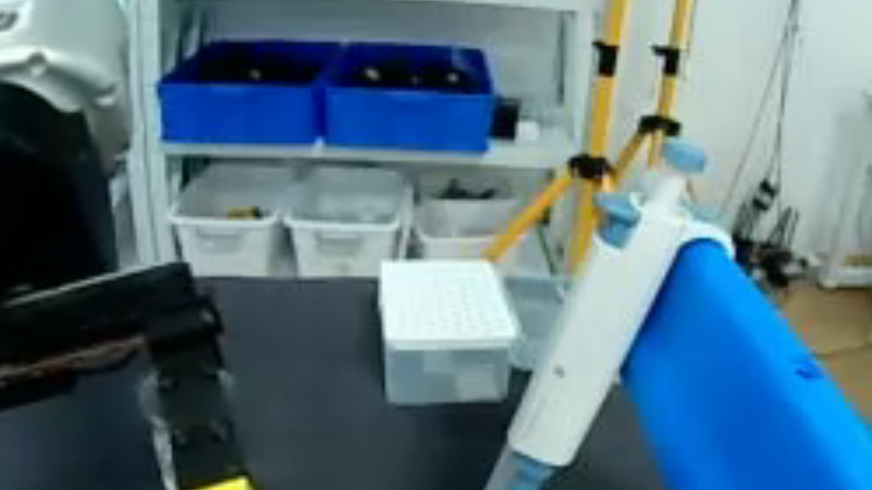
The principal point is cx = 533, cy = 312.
Query: What is the position of the blue pipette expressed in the camera frame? Axes: x right, y up, z forward. Answer in cm.
Result: (2.9, -2.3, 28.6)
